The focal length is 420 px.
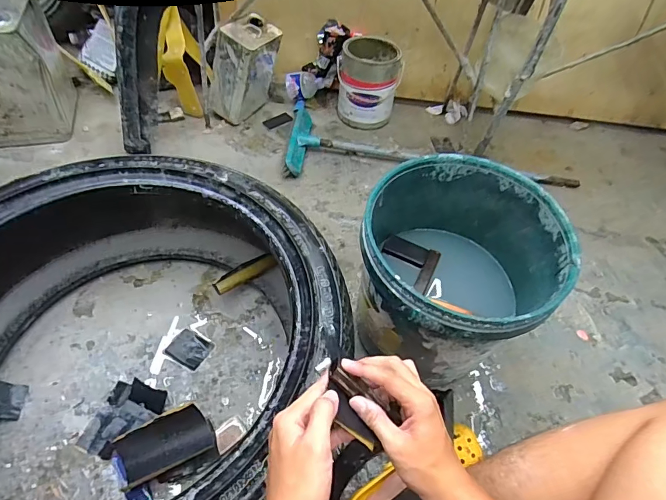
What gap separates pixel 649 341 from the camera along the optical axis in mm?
903

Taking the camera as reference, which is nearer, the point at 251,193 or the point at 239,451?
the point at 239,451

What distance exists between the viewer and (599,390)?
0.827 metres

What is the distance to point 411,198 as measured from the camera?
762mm

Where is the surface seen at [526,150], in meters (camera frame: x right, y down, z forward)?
(0.582, -0.299, 1.266)

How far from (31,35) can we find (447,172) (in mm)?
996

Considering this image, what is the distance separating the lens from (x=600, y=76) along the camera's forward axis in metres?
1.276

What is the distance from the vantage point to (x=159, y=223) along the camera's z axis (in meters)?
0.915

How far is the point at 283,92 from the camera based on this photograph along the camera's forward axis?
4.345 ft

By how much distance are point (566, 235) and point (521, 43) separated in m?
0.715

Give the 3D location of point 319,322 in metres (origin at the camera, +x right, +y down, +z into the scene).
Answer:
(-0.019, 0.099, 0.579)

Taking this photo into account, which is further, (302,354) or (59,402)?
(59,402)

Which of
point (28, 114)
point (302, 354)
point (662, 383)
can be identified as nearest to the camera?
point (302, 354)

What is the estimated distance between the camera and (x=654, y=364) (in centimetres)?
86.9

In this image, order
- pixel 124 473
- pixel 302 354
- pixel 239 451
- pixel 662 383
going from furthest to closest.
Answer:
1. pixel 662 383
2. pixel 124 473
3. pixel 302 354
4. pixel 239 451

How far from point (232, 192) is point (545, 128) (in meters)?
1.103

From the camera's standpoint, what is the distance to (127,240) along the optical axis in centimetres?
89.3

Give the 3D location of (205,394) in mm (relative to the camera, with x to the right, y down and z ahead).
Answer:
(-228, 259, 757)

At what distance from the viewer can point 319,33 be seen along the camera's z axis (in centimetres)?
122.1

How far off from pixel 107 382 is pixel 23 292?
242 millimetres

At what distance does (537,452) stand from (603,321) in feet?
1.954

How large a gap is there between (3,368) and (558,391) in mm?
1034

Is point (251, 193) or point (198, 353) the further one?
point (198, 353)
